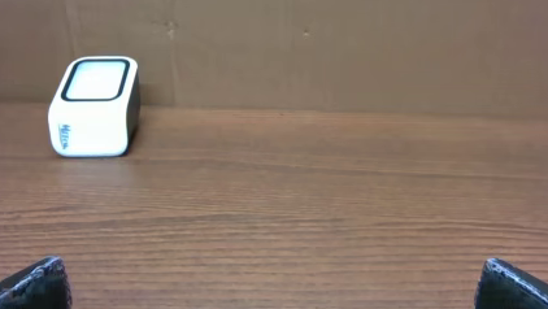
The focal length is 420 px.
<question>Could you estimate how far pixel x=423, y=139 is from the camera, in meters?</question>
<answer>About 0.554m</answer>
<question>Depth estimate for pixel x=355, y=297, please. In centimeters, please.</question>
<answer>About 32.4cm</answer>
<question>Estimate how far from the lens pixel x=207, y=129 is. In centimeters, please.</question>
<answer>About 57.3cm</answer>
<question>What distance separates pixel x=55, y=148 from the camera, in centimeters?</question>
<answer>About 49.2cm</answer>
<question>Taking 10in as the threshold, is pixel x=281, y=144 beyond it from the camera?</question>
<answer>Yep</answer>
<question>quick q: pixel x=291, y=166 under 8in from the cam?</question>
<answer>Nope</answer>
